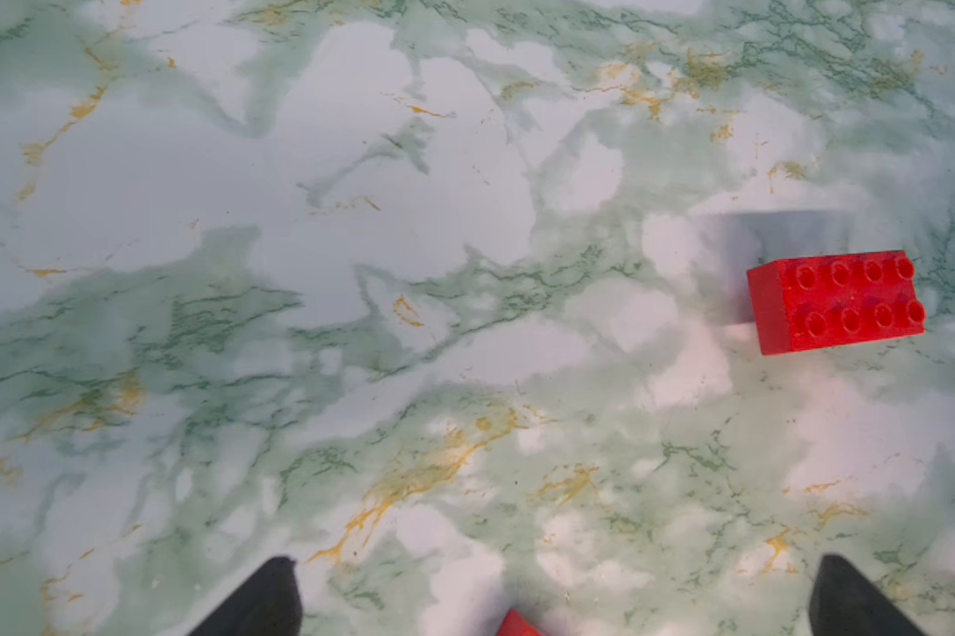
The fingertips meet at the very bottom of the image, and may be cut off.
### Would the hand remain short of the long red studded plastic brick at (823, 302) following a 8 centimeters forward move along its axis? Write 1 for yes and 0 for no.
1

### You're trying to reach the long red studded plastic brick at (823, 302). Move left or right?
right

